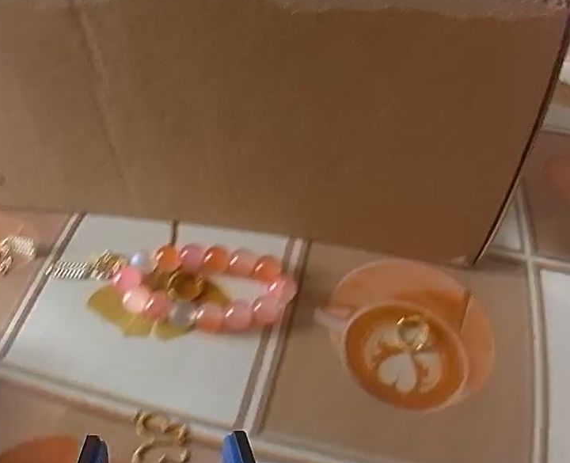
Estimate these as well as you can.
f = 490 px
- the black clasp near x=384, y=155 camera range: No black clasp in view
- the surface at x=321, y=326 → the surface at x=188, y=377 length: 5.3cm
- depth of the gold clasp near x=159, y=438: 15.4cm
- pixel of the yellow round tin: Not in view
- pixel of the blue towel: Can't see any blue towel
